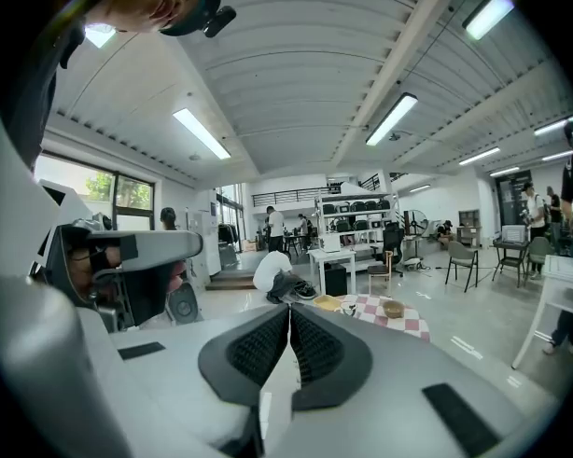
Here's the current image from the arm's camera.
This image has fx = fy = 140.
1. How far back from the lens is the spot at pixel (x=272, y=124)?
195 centimeters
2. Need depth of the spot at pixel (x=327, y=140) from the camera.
246 centimeters
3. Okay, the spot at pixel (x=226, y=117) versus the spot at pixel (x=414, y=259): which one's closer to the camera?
the spot at pixel (x=226, y=117)
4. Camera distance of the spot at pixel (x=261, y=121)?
186 centimeters
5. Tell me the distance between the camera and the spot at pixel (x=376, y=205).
288 centimeters
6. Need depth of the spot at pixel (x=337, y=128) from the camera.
209 centimeters
